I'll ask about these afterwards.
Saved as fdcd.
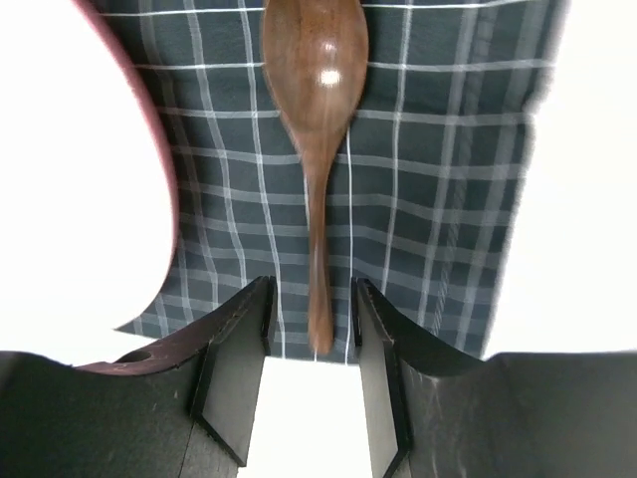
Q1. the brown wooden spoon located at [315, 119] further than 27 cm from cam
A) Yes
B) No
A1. B

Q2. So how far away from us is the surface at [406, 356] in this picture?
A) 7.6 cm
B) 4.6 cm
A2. A

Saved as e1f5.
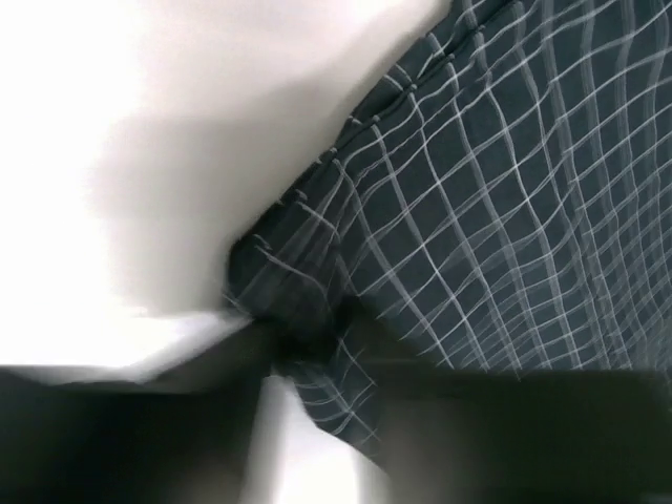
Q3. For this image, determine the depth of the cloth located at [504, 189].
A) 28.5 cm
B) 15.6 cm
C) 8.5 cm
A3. B

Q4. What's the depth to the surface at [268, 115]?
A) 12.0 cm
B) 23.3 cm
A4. A

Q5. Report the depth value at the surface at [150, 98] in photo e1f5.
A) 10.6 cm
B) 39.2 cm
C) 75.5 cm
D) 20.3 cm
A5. A

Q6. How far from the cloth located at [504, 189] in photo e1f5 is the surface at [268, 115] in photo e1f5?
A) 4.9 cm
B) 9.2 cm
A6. B

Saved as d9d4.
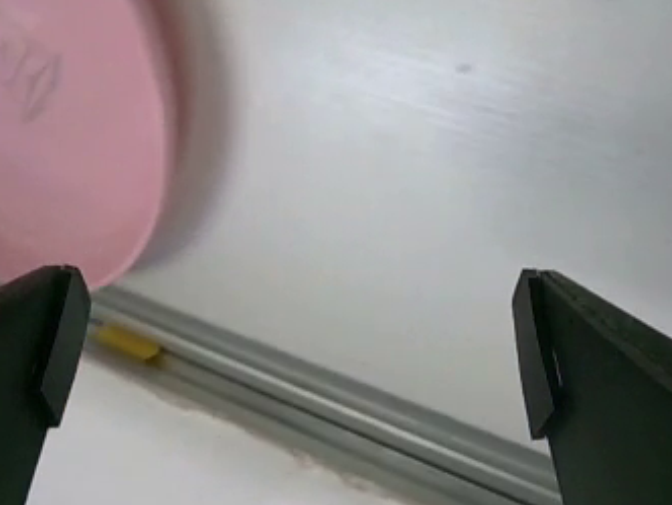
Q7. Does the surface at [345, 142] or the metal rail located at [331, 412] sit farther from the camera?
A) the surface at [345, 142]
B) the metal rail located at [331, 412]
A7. B

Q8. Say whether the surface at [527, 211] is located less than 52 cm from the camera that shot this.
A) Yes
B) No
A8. A

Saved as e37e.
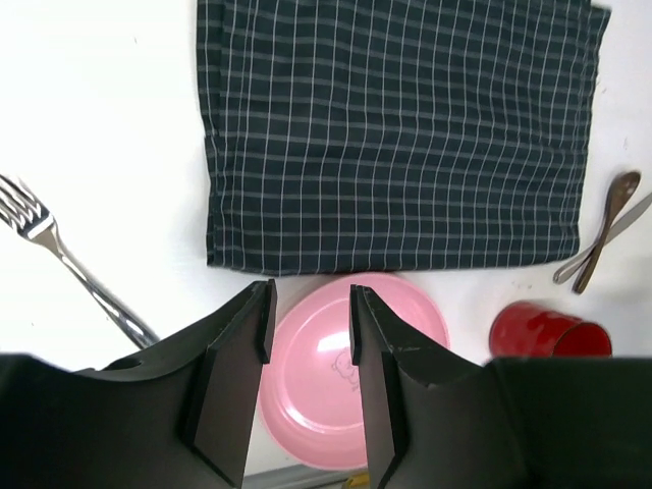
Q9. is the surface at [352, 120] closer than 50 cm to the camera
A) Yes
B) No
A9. A

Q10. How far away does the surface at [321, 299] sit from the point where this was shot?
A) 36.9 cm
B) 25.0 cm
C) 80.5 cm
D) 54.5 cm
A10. A

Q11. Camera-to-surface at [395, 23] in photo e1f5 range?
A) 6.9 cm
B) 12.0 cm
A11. B

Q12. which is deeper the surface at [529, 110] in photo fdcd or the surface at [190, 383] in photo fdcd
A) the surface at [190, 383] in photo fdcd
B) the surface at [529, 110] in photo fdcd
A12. B

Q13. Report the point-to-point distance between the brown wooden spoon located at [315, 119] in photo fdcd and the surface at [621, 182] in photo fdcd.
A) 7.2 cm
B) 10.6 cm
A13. B

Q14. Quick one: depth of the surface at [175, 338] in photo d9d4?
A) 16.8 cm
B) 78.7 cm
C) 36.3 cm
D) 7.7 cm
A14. C

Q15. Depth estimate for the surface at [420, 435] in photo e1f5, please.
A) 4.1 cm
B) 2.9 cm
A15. A

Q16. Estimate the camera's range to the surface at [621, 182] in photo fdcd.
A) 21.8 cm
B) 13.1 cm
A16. B

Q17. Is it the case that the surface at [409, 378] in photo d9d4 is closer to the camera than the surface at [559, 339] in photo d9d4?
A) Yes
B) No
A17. B

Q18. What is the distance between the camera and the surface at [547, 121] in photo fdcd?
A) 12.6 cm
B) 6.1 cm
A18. A

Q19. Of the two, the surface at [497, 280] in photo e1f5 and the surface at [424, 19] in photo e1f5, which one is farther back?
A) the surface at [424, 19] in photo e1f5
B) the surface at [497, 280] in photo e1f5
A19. B

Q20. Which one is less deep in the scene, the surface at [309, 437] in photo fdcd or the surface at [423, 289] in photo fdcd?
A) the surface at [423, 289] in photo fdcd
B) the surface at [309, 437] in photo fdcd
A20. A

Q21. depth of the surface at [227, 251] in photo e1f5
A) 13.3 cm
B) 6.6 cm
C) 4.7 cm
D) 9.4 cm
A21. A

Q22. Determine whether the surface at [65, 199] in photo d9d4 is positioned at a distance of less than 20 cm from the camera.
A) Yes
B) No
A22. B

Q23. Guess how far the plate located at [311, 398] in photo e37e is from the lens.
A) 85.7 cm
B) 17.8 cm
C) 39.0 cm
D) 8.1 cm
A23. C

